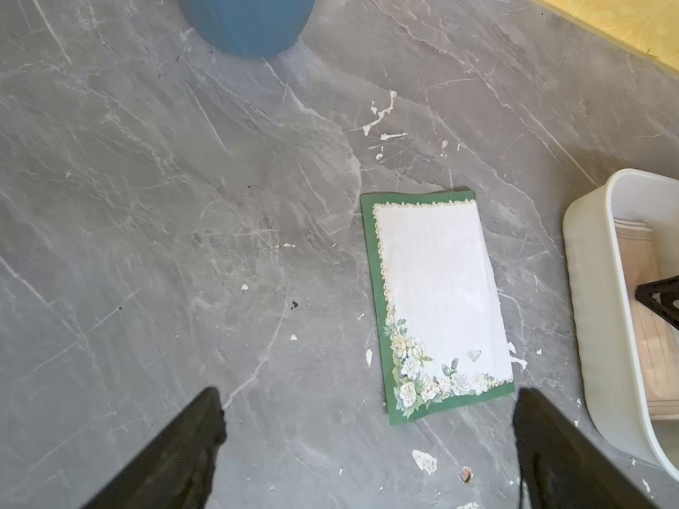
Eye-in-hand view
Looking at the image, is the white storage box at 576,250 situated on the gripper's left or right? Pretty sure it's right.
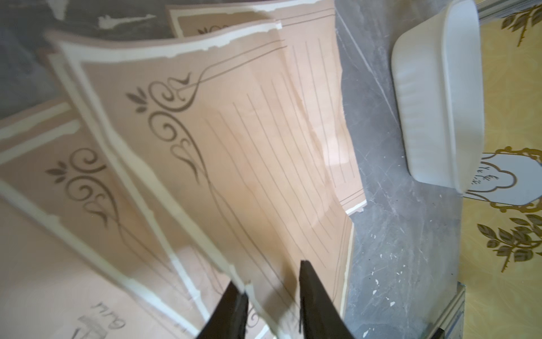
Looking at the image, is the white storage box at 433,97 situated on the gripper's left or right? Pretty sure it's right.
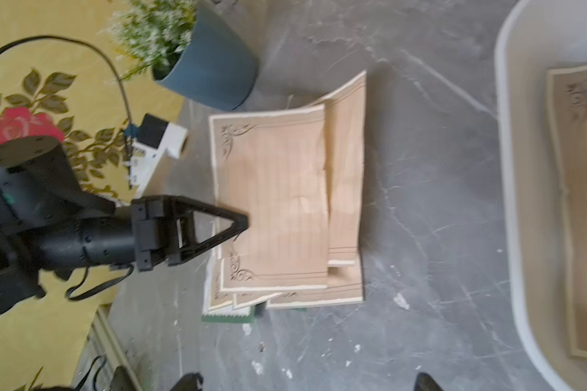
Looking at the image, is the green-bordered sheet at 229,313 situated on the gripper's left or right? Pretty sure it's left.
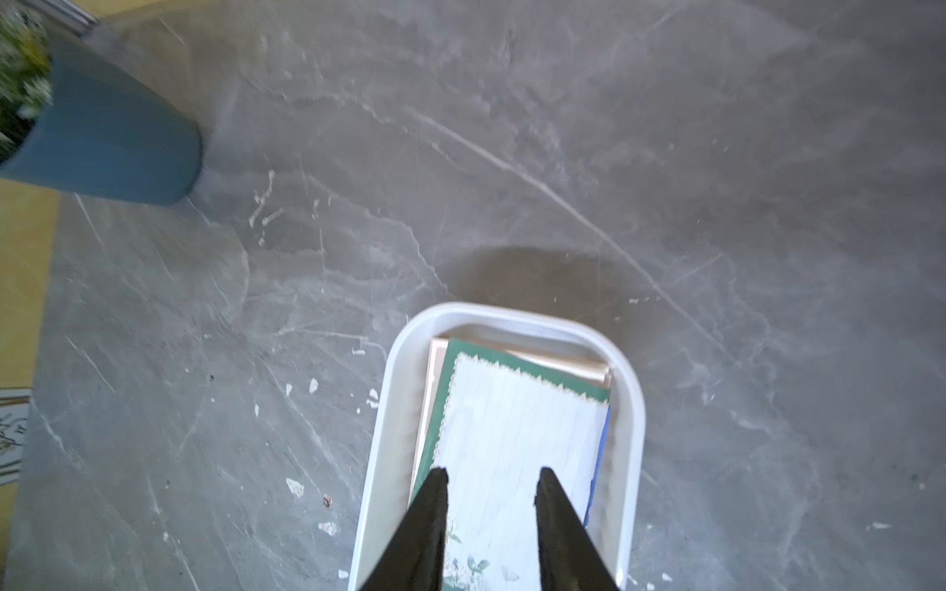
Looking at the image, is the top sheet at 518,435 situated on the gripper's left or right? Pretty sure it's right.
